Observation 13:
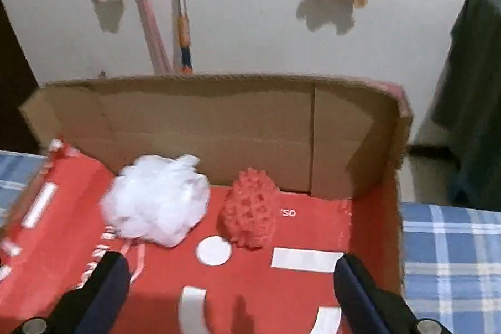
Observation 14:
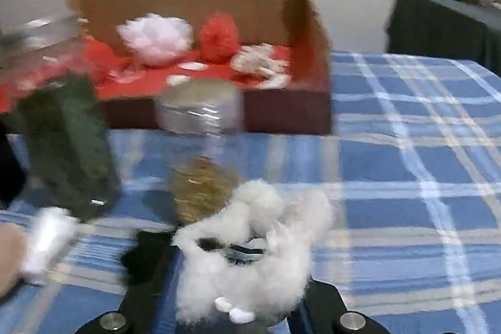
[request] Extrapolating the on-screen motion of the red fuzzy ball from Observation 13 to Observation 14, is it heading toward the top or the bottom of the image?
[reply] the top
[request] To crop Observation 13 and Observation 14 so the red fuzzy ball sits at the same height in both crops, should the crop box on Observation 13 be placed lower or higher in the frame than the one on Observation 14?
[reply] lower
